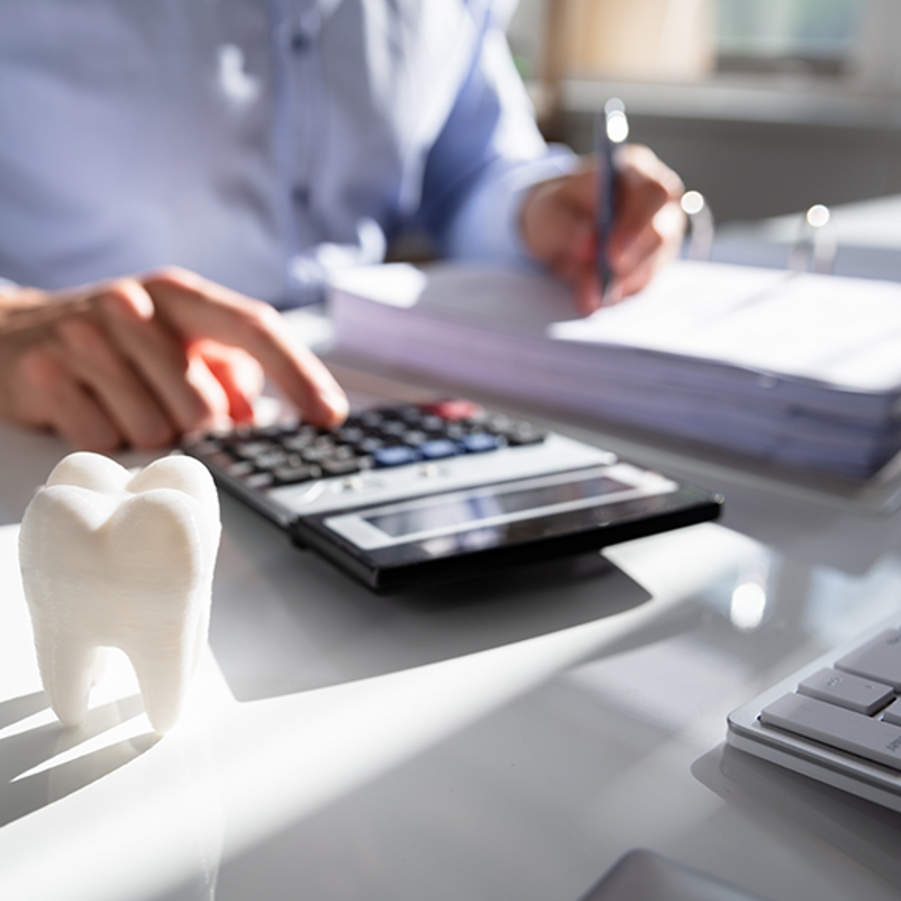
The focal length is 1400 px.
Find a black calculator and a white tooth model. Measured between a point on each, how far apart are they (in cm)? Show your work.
Black calculator: pixel (445, 489), depth ≈ 45.8 cm
White tooth model: pixel (121, 578), depth ≈ 32.3 cm
Difference across the image ≈ 8.7 cm
Depth difference = 45.8 - 32.3 = 13.5 cm
Total distance = sqrt(difference across the image^2 + depth difference^2) = sqrt(8.7^2 + 13.5^2) = 16.1 cm
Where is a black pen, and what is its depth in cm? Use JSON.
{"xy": [606, 185], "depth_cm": 67.9}
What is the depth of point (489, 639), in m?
0.394
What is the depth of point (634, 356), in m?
0.579
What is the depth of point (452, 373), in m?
0.663
